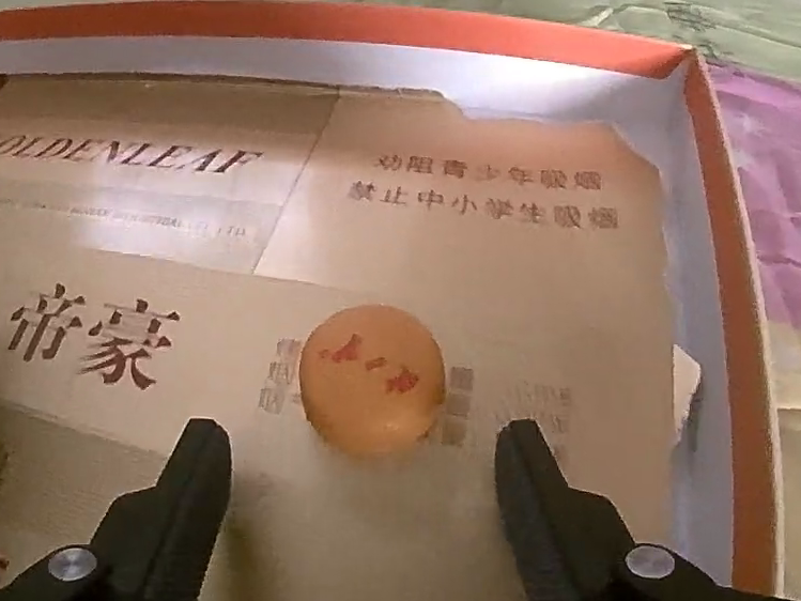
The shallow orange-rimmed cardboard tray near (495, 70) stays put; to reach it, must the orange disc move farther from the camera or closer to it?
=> Farther.
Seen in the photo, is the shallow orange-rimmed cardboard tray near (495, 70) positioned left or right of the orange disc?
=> Right.
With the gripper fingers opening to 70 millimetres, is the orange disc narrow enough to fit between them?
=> Yes.
